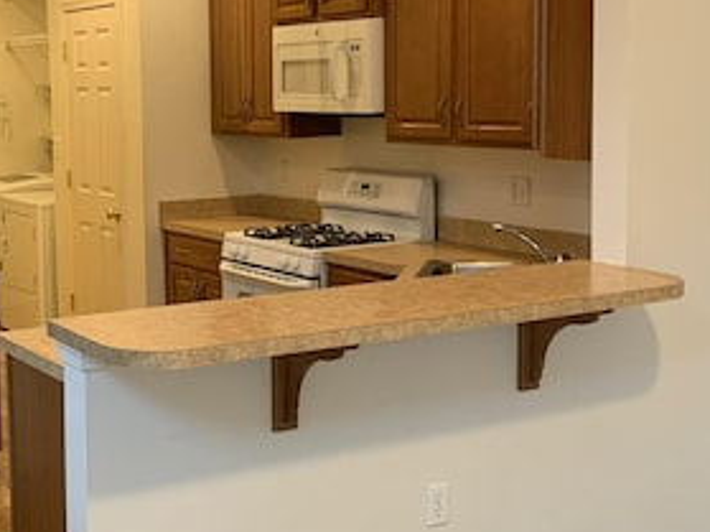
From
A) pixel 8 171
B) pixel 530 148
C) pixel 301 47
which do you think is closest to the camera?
pixel 530 148

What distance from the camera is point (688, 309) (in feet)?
12.3

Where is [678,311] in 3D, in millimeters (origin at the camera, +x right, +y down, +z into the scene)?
(910, 126, 3723)

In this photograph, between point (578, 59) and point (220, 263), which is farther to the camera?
point (220, 263)

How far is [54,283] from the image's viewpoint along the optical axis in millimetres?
6719

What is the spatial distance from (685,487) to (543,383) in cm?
65

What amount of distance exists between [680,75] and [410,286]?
99 cm

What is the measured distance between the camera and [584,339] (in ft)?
11.6

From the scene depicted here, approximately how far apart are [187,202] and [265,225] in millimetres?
522

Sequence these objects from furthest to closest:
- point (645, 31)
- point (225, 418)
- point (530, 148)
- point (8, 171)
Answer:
1. point (8, 171)
2. point (530, 148)
3. point (645, 31)
4. point (225, 418)

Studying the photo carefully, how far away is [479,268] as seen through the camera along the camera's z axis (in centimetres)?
406

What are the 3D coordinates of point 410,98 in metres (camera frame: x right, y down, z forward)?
(0.20, -0.62, 4.68)

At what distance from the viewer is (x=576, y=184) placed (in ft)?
15.0

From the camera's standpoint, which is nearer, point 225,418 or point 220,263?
point 225,418

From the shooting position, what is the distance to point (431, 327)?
2.89m

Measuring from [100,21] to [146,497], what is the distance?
3.76 meters

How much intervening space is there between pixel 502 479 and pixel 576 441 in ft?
0.89

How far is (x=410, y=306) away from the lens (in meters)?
3.00

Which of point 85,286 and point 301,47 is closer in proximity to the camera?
point 301,47

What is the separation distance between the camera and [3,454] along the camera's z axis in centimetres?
521

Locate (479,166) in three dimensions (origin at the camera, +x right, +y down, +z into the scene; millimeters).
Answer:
(477, -388, 4947)

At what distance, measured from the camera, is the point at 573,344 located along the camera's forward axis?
3524mm

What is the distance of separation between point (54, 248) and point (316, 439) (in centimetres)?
399
